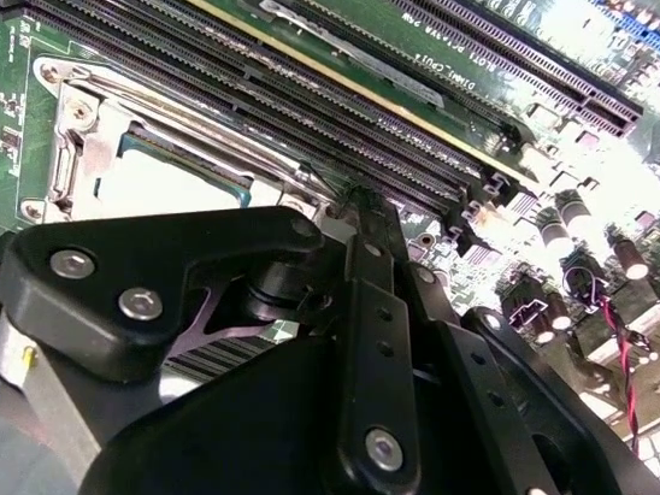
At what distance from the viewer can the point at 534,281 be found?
163 millimetres

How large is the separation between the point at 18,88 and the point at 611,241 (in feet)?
0.631

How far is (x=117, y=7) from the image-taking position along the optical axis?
0.124 meters

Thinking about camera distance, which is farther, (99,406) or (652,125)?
(652,125)

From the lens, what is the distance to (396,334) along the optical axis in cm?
8.9

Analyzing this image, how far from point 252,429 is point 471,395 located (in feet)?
0.125

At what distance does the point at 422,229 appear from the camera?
159mm

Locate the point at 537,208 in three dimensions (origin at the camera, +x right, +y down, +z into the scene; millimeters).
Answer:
(65, -12, 149)

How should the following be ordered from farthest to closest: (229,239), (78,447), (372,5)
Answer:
(372,5), (229,239), (78,447)

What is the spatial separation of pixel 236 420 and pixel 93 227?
1.70 inches

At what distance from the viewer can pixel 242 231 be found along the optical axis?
4.08 inches

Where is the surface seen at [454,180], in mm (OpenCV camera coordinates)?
(37, -20, 141)

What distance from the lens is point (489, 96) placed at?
0.426ft

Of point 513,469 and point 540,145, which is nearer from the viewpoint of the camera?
point 513,469

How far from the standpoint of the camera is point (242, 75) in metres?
0.130

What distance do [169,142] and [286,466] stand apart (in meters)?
0.111

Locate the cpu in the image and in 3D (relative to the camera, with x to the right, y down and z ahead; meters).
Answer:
(169, 181), at (-0.050, -0.021, 0.149)

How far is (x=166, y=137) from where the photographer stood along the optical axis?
0.469 feet
